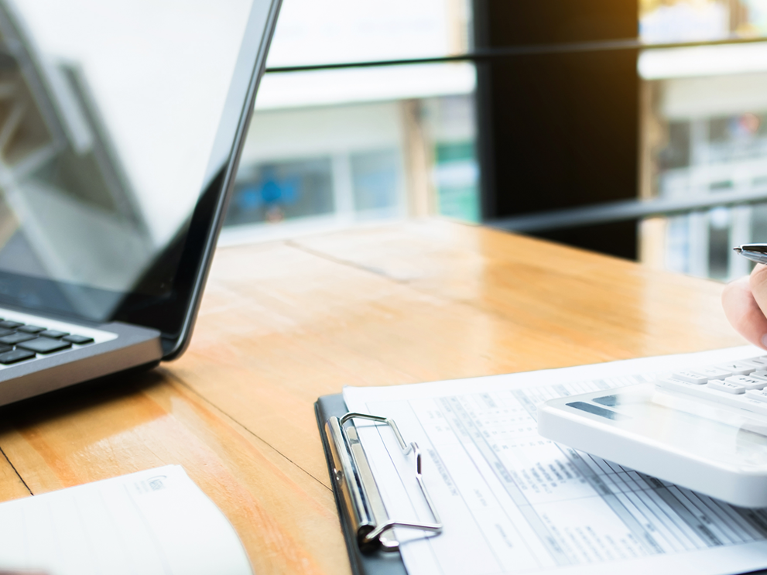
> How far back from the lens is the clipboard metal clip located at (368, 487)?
42.6 centimeters
